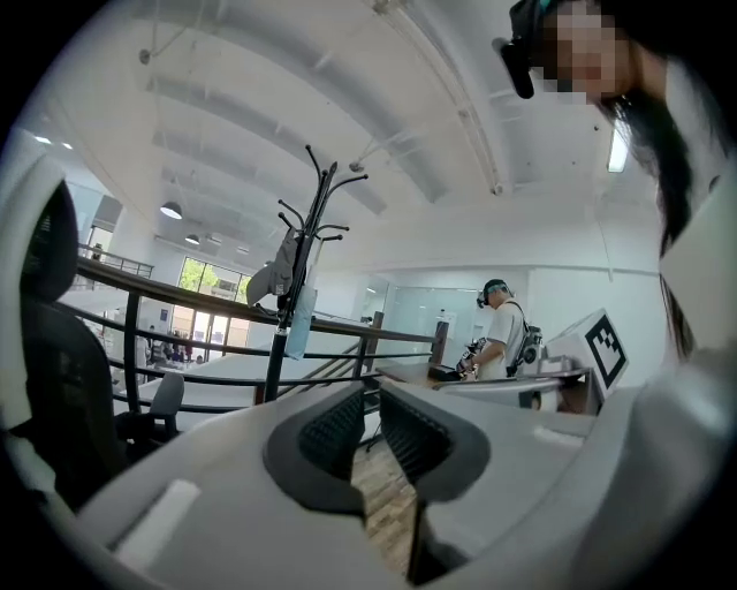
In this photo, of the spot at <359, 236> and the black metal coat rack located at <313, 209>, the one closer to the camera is the black metal coat rack located at <313, 209>.
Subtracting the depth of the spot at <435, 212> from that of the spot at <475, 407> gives -9.8 ft.
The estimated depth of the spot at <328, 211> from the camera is 13.6 ft.
